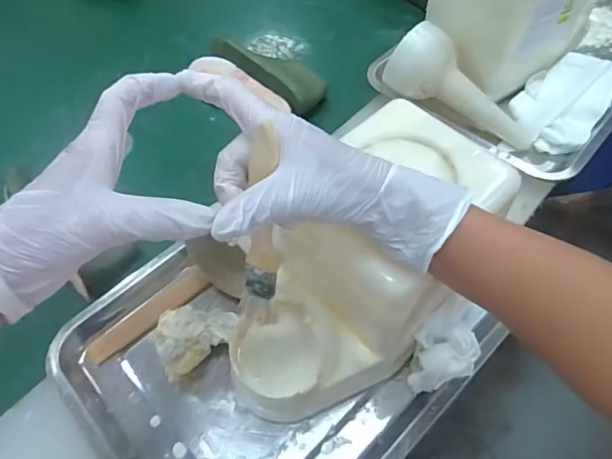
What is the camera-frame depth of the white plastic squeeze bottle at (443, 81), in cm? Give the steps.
Edges: (400, 40), (526, 149)
Physical size across the line of sight ≈ 20.6 cm
Size in pixels = sqrt((526 - 400)^2 + (149 - 40)^2) = 167 px
Focal length ≈ 470 px
Distance from the camera = focal length * physical size / size in pixels = 470 * 20.6 / 167 = 58.0 cm
